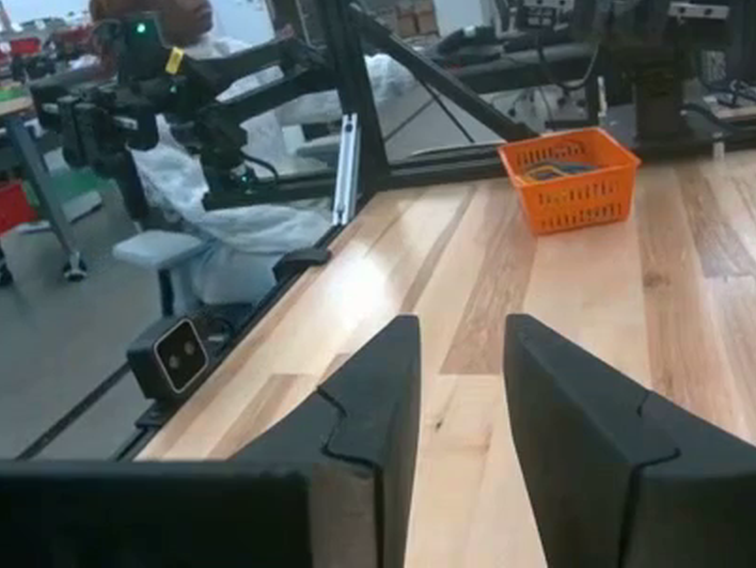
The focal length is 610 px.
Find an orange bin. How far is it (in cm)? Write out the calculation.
Position in the image: (580, 200)
Opposite edges: (517, 190), (635, 168)
Span in pixels = sqrt((635 - 517)^2 + (190 - 168)^2) = 120 px
Real span: about 10.5 cm
Distance from the camera = focal length * real span / span in pixels = 610 * 10.5 / 120 = 53.4 cm
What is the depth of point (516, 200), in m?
0.679
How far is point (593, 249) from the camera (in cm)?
53.2
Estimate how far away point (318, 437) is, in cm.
6.3
